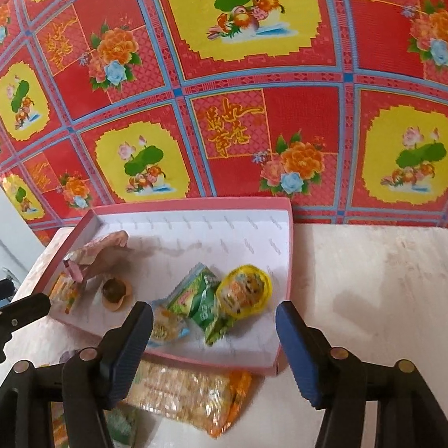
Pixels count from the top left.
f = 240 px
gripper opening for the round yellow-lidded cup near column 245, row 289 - 4 cm
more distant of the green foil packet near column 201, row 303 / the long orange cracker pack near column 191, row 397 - The green foil packet
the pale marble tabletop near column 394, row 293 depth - 17 cm
